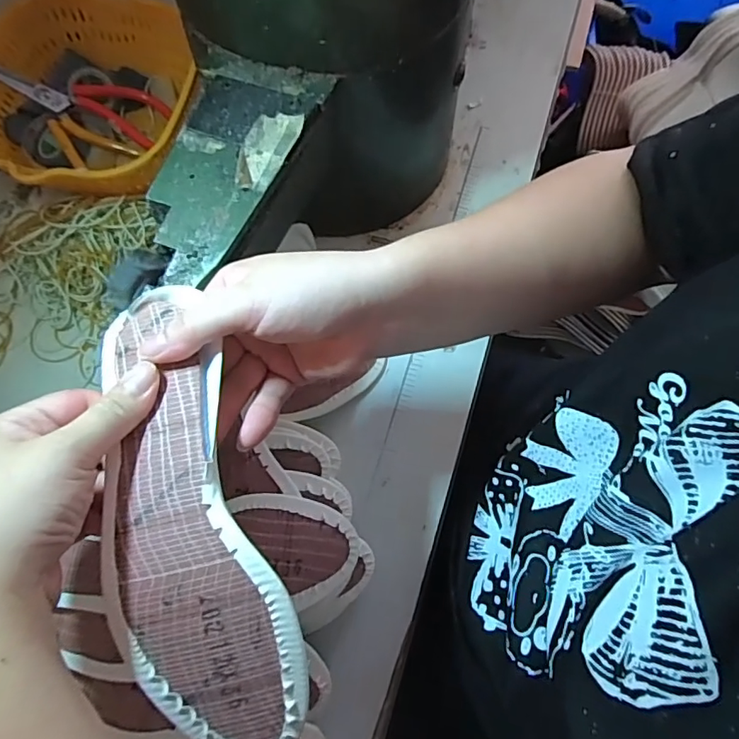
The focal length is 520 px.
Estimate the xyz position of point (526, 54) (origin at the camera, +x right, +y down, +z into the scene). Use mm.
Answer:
(175, -350, 571)

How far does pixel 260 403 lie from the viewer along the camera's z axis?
274mm

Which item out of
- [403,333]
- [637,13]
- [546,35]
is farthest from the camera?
[637,13]

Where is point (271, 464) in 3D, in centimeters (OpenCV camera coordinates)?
(-6.9, 6.7, 36.5)

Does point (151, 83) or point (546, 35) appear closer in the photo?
point (151, 83)

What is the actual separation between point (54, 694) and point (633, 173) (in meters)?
0.383

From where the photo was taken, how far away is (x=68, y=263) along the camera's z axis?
1.500 feet

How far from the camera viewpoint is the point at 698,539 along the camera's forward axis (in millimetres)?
187

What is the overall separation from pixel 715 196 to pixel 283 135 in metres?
0.243

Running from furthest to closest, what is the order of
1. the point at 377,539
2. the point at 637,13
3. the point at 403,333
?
the point at 637,13 > the point at 377,539 > the point at 403,333

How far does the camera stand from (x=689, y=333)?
23.2 cm

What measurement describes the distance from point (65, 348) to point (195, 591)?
12.87 inches

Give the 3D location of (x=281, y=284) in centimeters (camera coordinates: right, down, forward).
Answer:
(-4.3, -4.1, 25.2)

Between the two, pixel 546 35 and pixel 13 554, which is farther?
pixel 546 35

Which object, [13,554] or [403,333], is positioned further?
[403,333]

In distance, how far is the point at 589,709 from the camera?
19.8 cm

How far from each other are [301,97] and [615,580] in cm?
31.6

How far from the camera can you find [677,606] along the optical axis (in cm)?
18.3

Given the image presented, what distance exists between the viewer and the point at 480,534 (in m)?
0.377

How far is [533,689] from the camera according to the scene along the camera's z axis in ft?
0.894

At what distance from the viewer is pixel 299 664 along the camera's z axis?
239mm

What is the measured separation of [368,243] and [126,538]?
346 mm

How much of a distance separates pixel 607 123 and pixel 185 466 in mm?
959
